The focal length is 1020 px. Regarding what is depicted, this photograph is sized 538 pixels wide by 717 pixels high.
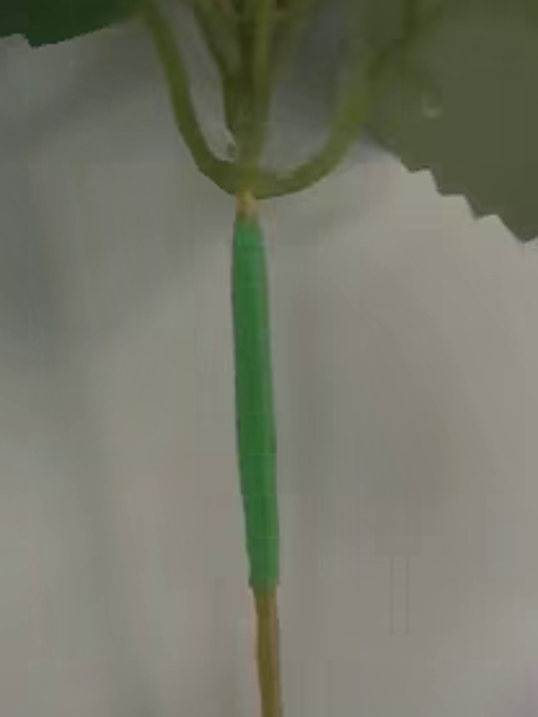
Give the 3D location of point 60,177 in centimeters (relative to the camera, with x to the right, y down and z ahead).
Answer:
(-2.5, -2.2, 12.0)

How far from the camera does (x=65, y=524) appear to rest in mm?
131

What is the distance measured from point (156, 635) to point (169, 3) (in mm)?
83

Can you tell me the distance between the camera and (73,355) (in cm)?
12.6

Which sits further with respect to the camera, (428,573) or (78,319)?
(428,573)

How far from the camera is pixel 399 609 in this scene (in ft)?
0.49

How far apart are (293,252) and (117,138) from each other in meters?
0.03

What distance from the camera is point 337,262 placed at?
13.5 cm

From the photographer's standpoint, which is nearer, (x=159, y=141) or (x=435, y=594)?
(x=159, y=141)

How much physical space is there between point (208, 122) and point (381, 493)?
0.187ft

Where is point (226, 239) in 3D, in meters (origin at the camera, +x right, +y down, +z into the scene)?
(-0.006, -0.015, 0.129)

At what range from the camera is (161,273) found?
127mm

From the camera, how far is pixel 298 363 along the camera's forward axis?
136mm

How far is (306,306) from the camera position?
13.5 centimetres

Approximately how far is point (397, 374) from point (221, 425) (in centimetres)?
2.6

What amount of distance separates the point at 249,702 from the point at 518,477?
0.165 ft

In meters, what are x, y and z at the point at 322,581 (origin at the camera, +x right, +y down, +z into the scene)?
(0.007, 0.031, 0.145)

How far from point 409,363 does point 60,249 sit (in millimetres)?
51

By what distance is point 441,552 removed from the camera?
151 mm

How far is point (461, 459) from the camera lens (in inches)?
5.84
